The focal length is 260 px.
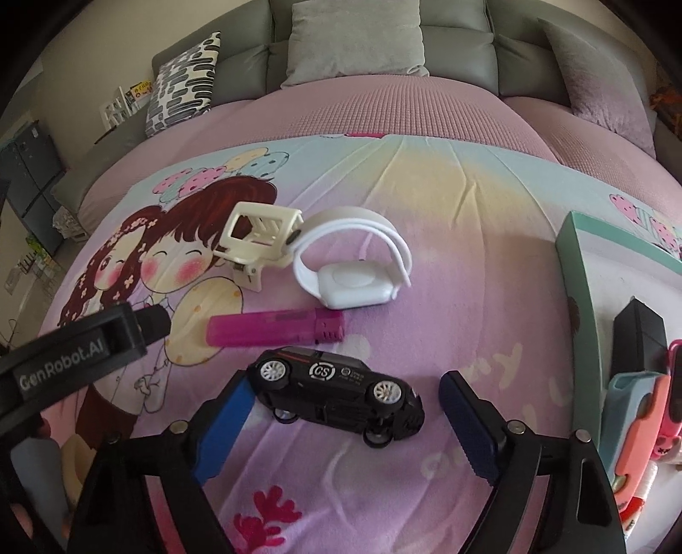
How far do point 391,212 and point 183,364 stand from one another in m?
0.170

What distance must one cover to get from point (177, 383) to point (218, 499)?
2.87 inches

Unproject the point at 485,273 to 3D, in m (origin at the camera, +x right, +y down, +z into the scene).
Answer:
(0.082, -0.016, 0.138)

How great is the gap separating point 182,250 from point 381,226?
0.562ft

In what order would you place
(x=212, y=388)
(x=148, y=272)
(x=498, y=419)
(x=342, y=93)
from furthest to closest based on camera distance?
1. (x=342, y=93)
2. (x=148, y=272)
3. (x=212, y=388)
4. (x=498, y=419)

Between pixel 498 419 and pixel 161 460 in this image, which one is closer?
pixel 161 460

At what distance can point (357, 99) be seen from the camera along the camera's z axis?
0.369m

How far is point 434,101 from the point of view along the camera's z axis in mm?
336

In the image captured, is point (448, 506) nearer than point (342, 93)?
Yes

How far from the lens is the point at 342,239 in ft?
0.545

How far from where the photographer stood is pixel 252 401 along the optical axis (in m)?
0.106

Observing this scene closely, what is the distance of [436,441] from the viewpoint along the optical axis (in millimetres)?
100

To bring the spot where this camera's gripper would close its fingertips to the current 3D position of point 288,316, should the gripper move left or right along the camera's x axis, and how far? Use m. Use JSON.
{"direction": "left", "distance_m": 0.032}

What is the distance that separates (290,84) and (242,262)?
2.338ft

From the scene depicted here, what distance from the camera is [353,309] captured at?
0.140m

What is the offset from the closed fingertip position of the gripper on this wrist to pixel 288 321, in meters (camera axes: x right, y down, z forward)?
(-0.031, -0.026, 0.006)

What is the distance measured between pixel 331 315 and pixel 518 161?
254 mm

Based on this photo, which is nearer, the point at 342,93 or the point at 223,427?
the point at 223,427

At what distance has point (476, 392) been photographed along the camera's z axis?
10.8 cm

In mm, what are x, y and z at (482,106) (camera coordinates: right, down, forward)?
(244, -347, 325)

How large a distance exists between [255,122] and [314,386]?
49.6 cm

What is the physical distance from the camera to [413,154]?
218 millimetres

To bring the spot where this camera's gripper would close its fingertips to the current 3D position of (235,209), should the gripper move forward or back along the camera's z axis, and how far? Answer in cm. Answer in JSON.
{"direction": "forward", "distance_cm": 2.7}

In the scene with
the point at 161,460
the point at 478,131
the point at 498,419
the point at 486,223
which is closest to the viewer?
the point at 161,460

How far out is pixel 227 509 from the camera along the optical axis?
0.088 meters

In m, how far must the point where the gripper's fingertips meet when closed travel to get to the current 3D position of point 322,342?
0.020

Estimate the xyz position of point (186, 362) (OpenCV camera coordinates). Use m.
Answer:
(-0.098, 0.038, 0.137)
